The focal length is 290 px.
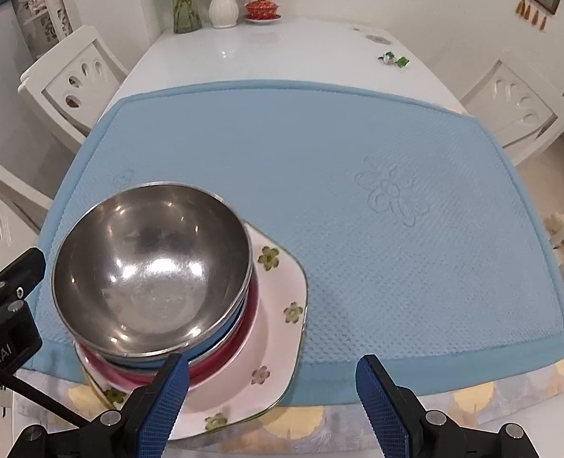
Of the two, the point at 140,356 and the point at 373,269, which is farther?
the point at 373,269

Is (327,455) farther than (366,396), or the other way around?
(327,455)

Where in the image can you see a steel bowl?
(152, 275)

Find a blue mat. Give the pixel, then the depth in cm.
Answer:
(361, 185), 35.3 cm

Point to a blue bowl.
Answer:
[226, 329]

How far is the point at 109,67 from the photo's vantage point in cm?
62.1

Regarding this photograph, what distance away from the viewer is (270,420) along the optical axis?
0.203 m

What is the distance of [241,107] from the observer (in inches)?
17.32

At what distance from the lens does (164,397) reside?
0.078 metres

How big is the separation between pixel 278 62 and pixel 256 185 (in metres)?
0.400

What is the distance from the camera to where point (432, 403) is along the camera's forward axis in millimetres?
211

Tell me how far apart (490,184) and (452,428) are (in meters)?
0.458

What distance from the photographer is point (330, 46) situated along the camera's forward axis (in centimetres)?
67.0

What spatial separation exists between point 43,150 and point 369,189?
1241 mm

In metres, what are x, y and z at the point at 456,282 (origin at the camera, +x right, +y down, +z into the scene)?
(0.197, 0.052, 0.283)

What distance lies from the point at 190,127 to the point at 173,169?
0.093 meters

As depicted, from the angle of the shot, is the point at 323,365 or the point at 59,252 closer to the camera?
the point at 59,252

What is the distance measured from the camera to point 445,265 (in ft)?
0.967

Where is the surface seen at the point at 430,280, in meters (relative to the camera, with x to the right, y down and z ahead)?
(0.162, 0.049, 0.284)

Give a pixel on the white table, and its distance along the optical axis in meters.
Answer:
[266, 48], 0.640 meters

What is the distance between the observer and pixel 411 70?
0.634 metres

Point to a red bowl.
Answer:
(250, 308)
